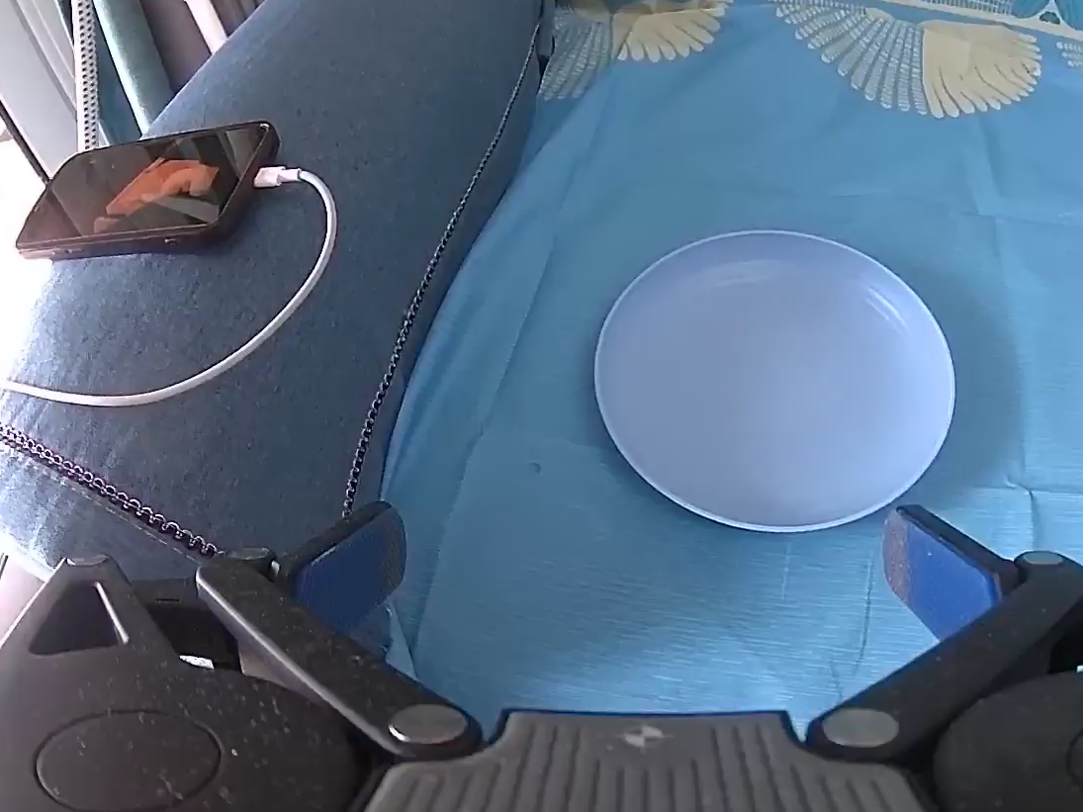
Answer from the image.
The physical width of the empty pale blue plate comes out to 8 inches.
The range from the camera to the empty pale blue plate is 16 inches.
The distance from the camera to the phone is 11 inches.
